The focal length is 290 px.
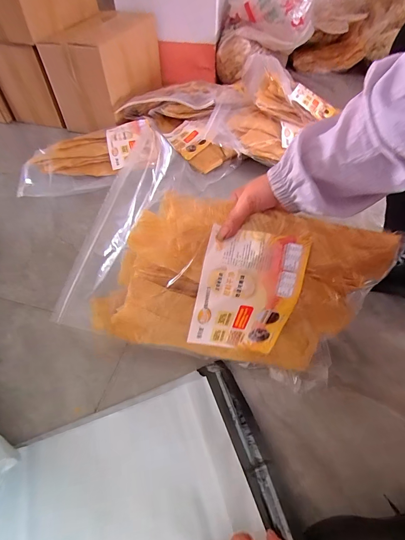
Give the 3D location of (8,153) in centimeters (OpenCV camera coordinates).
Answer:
(-78.7, -47.2, 119.2)

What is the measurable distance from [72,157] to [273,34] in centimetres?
84.4

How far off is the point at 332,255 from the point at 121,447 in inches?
16.29

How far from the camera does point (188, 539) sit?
37.6 cm

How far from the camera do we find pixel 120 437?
0.445 meters

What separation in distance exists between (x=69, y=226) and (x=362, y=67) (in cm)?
148.9

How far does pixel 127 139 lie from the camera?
0.917 meters

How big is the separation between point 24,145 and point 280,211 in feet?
3.938

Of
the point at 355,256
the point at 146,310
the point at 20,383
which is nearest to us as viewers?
the point at 355,256

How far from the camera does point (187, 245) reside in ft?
1.303

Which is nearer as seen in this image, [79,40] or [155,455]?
[155,455]

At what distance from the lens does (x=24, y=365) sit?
1.733ft

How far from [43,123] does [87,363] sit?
1.054m

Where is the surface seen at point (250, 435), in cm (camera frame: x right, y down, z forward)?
(7.0, 24.5, 43.4)

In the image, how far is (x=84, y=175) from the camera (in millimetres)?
867

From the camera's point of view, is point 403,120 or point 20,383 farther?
point 20,383

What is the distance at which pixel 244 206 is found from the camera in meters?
0.386

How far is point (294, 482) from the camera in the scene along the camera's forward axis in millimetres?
420

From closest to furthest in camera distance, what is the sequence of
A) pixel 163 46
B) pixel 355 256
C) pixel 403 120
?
pixel 403 120, pixel 355 256, pixel 163 46

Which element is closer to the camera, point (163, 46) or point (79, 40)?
point (79, 40)

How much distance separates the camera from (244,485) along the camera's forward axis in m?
0.395

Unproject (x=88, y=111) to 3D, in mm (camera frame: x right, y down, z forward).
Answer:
(-381, -527, 981)

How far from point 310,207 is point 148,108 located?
2.711 feet
